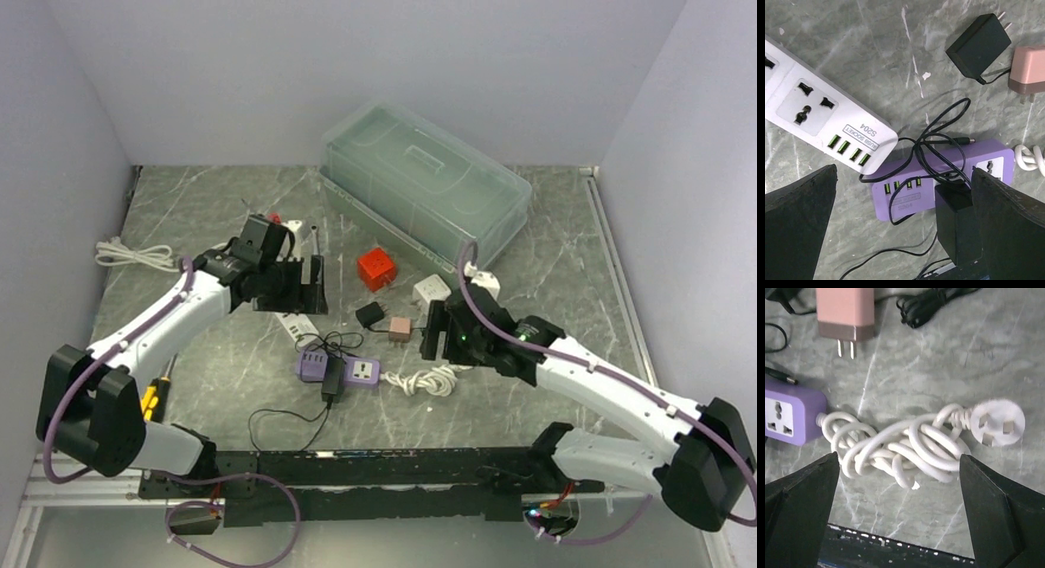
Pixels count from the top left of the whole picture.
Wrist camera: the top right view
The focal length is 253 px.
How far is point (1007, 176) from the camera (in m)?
0.284
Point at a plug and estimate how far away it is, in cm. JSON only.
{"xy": [955, 222], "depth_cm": 22.2}
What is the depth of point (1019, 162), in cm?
29.2
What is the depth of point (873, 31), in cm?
21.7
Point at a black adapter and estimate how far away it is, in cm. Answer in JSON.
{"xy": [978, 47], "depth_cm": 22.5}
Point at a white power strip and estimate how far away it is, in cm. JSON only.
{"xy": [783, 87], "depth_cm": 18.3}
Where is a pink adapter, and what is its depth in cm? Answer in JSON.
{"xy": [1033, 70], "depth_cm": 24.7}
